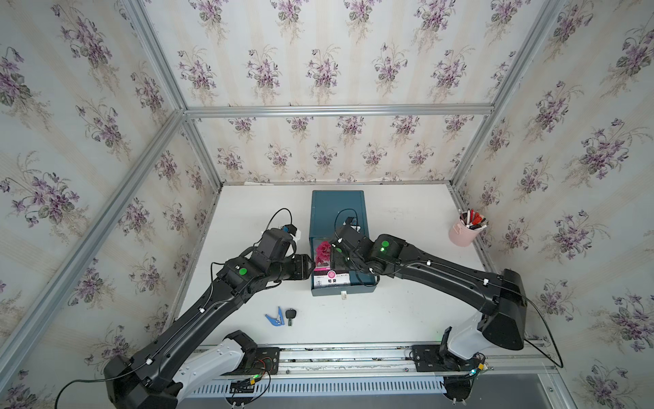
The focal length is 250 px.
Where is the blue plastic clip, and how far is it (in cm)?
(279, 321), 80.1 cm
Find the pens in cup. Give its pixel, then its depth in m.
(472, 221), 0.965 m
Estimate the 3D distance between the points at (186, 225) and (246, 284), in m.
0.67
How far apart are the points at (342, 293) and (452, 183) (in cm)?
88.4
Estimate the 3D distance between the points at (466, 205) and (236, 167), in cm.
111.6
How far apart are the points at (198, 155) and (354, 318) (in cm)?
92.2
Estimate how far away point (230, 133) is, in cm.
104.3
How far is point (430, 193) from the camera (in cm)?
123.3
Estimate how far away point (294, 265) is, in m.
0.64
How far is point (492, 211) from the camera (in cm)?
104.3
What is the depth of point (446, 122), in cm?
103.9
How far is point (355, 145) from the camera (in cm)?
112.1
